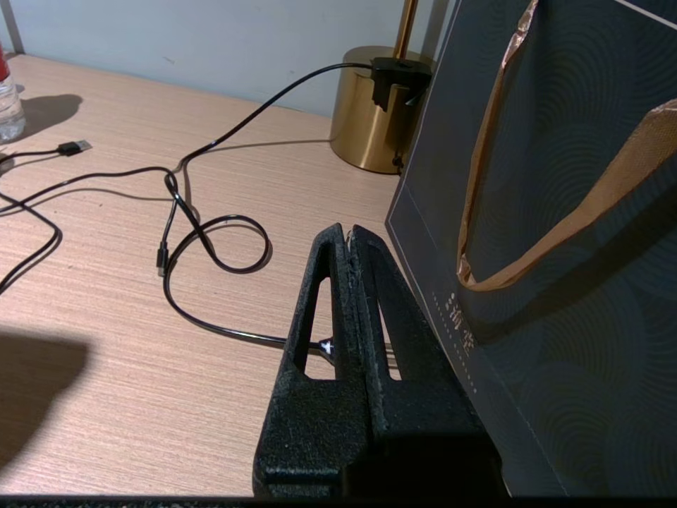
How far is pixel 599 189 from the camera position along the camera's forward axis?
0.541 ft

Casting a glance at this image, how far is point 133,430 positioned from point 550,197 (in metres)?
0.268

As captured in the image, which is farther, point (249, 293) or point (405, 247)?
point (405, 247)

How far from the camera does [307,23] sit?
1.748ft

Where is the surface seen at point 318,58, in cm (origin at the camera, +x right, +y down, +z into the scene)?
(-2.5, -23.6, 55.8)

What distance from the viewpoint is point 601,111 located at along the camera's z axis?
20.8 centimetres

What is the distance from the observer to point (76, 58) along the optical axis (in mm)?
584

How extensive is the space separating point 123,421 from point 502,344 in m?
0.233

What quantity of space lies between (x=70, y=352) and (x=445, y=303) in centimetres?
26.3

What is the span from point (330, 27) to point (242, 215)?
0.263 meters

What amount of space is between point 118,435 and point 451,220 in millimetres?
256

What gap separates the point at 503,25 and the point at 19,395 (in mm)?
361

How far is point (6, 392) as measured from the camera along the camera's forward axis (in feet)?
0.882

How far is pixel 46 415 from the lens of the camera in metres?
0.263

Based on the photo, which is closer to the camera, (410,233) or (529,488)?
(529,488)

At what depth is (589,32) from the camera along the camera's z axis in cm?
21.3

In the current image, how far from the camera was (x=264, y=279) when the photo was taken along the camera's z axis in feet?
1.229

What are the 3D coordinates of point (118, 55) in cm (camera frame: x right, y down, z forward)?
(-28.3, -25.6, 57.5)

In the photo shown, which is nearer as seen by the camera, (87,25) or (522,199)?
(522,199)

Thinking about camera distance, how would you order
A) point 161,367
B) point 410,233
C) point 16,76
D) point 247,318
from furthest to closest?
point 16,76
point 410,233
point 247,318
point 161,367

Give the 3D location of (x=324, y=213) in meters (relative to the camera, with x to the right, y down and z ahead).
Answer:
(-0.014, -0.039, 0.450)

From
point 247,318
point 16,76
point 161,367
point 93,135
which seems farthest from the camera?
point 16,76

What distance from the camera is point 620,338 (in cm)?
20.1
